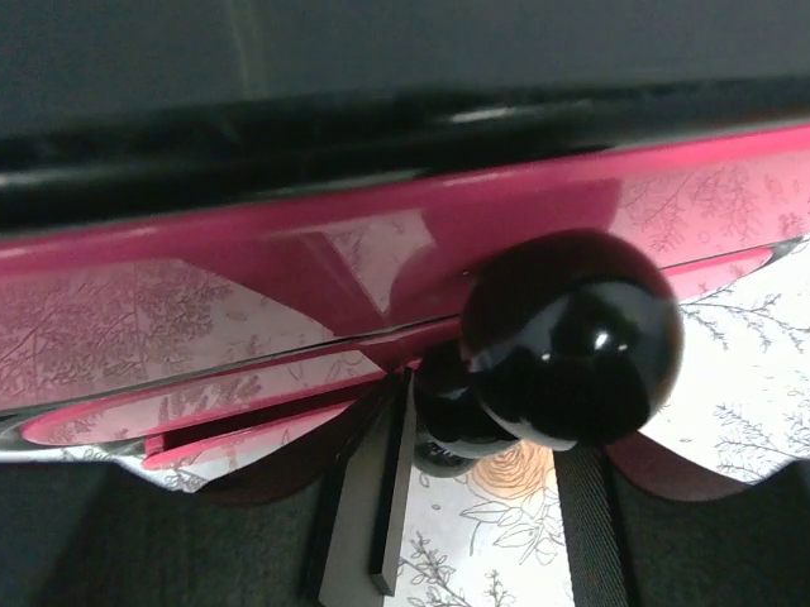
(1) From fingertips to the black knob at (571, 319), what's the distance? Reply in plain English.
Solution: The gap between the jaw tips and the black knob at (571, 319) is about 0.086 metres.
